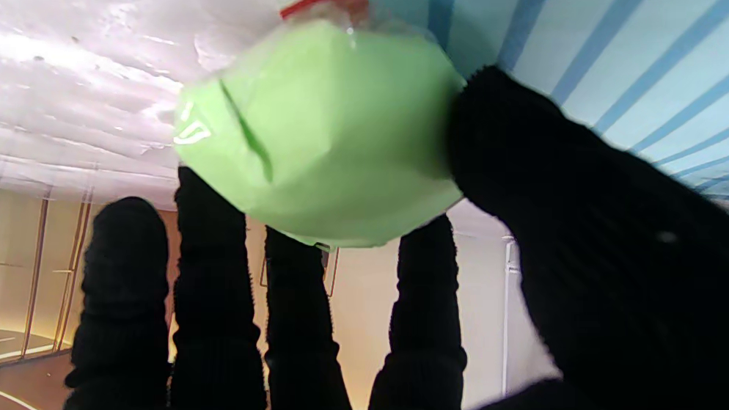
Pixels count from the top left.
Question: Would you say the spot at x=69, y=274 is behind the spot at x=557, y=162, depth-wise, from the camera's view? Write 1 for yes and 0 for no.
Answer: 1

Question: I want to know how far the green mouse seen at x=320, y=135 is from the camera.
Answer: 7.7 cm.

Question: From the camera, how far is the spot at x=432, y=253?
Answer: 14.2 cm.

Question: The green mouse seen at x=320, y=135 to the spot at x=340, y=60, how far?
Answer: 1.5 cm.

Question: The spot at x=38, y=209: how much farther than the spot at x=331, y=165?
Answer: 48.7 cm.

